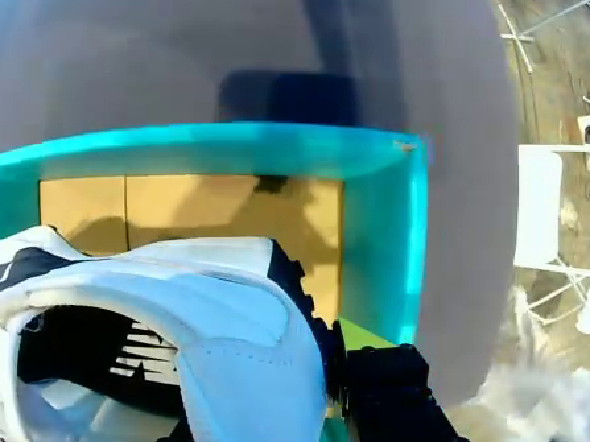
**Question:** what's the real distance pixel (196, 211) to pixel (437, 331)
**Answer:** About 29.4 centimeters.

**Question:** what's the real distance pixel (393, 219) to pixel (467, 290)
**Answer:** About 22.4 centimeters.

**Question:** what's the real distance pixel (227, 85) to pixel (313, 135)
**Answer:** About 17.4 centimeters.

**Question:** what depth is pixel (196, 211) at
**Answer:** About 24.5 centimeters.

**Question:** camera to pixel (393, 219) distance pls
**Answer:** About 13.6 centimeters.

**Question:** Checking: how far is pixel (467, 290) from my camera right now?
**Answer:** About 27.6 centimeters.

